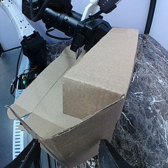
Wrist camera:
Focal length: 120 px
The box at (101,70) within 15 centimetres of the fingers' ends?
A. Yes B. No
A.

